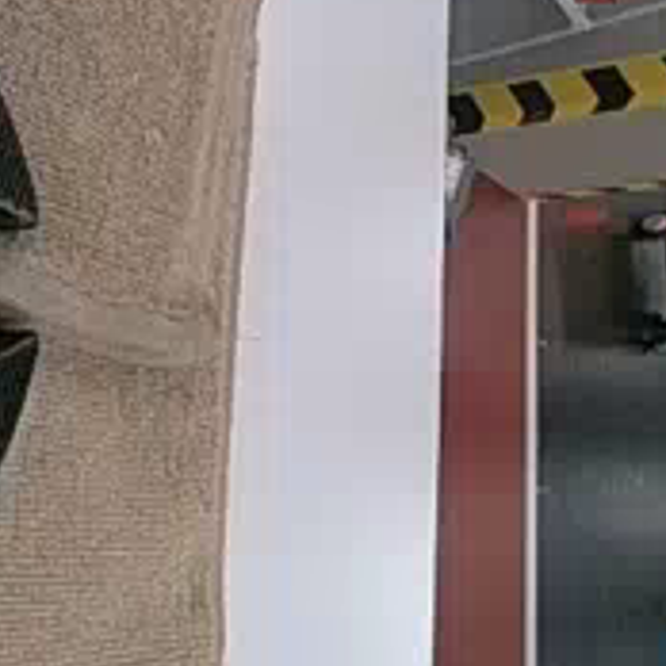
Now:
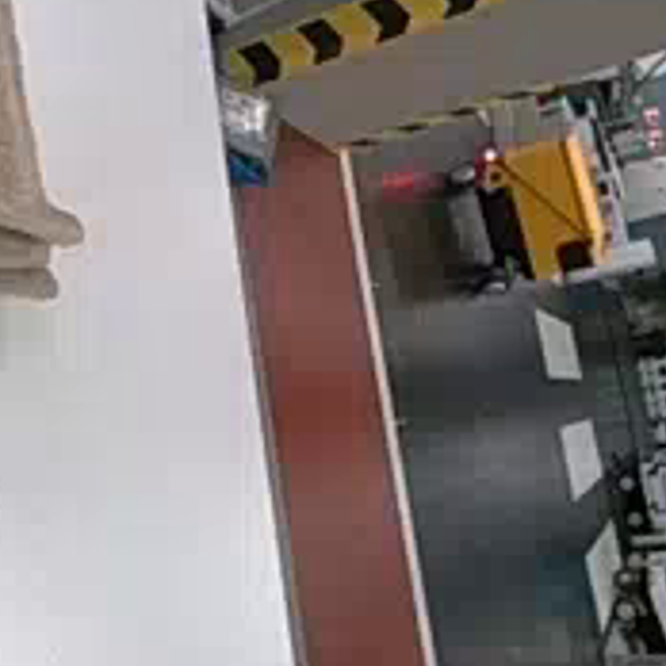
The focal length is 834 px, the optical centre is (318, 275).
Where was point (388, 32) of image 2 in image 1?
[606, 105]
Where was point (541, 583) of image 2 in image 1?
[662, 659]
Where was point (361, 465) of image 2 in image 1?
[495, 529]
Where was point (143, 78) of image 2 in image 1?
[362, 538]
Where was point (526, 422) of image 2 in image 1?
out of view
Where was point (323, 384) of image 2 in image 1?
[470, 443]
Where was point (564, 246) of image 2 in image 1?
out of view
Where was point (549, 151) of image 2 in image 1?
out of view
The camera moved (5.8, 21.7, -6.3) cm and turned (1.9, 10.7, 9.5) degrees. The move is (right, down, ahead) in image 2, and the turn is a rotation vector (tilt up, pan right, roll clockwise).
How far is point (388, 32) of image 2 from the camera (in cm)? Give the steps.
Match in image 1: (606, 105)
Lens distortion: small
Without the rotation = (606, 105) rotated by (-1.9, -10.7, -9.5) degrees = (412, 110)
Disparity in y = 110 − 32 = 78 px
Pixels from centre = 110 − 275 = -165 px
Depth = (focal length × move down − pixels from centre × move ahead) / disparity = (834 × 21.7 − (-165) × (-6.3)) / 78 = (18097.8 − 1039.5) / 78 = 17058.3 / 78 = 218.7 cm
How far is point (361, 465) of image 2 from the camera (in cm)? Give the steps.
Match in image 1: (495, 529)
Lens distortion: small
Without the rotation = (495, 529) rotated by (-1.9, -10.7, -9.5) degrees = (379, 533)
Disparity in y = 533 − 465 = 68 px
Pixels from centre = 533 − 275 = 258 px
Depth = (focal length × move down − pixels from centre × move ahead) / disparity = (834 × 21.7 − 258 × (-6.3)) / 68 = (18097.8 − (-1625.4)) / 68 = 19723.2 / 68 = 290.0 cm
